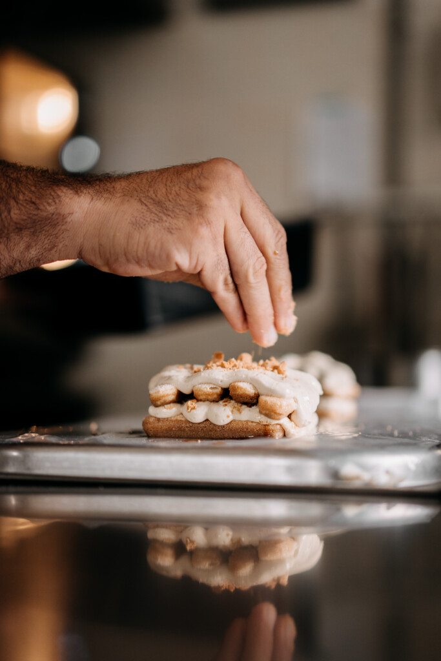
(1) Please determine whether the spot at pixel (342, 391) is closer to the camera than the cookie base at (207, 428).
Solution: no
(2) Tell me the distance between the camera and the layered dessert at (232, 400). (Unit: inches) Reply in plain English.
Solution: The layered dessert at (232, 400) lies at roughly 22.2 inches from the camera.
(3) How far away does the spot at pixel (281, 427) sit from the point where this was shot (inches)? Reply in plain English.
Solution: The distance from the camera to the spot at pixel (281, 427) is 21.6 inches.
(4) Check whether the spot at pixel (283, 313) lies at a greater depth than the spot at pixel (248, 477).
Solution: yes
